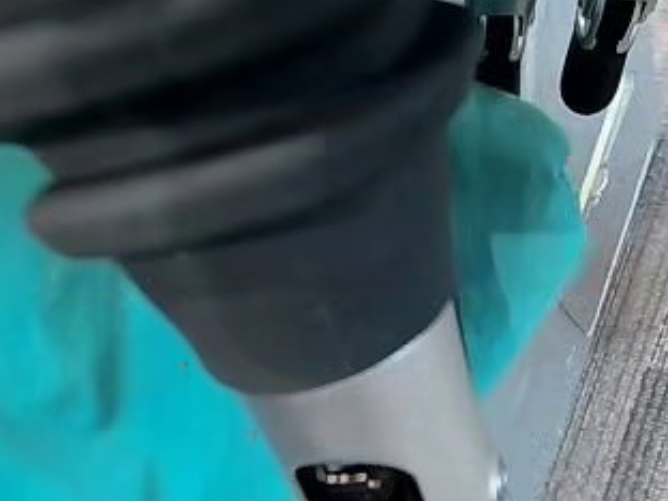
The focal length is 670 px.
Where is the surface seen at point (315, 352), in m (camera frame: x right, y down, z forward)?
(-0.002, 0.010, 0.065)

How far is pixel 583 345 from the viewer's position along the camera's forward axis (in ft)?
1.331

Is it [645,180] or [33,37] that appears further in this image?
[645,180]

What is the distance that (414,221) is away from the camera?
2.53 inches

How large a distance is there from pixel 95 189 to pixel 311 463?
35mm

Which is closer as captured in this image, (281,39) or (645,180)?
(281,39)

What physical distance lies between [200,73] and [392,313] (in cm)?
2.8

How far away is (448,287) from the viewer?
0.072m

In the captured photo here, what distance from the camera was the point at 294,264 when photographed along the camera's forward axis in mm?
61

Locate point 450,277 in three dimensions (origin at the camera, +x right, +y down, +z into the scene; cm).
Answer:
(1.3, 0.3, 7.2)

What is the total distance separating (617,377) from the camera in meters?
0.400

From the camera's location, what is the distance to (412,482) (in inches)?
2.87

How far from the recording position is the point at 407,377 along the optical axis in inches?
2.71

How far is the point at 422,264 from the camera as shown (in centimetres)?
6.7

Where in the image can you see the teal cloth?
(16,431)

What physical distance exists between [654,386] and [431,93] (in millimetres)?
389
